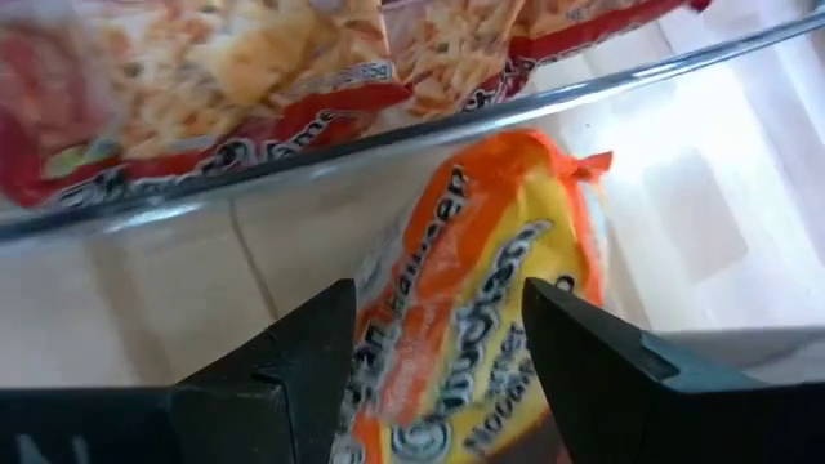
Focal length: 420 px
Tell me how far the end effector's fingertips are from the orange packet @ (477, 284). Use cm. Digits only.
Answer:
0.8
